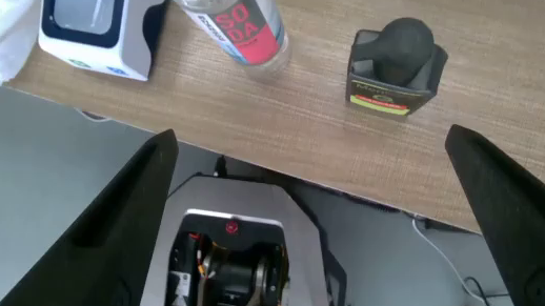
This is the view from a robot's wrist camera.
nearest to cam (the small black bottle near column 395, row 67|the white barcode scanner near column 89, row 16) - the small black bottle
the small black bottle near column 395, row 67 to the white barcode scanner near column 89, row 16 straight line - 28.3 cm
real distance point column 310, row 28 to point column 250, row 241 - 64.9 cm
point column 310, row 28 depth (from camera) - 34.3 cm
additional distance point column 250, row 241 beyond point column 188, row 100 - 51.4 cm
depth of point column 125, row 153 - 115.8 cm
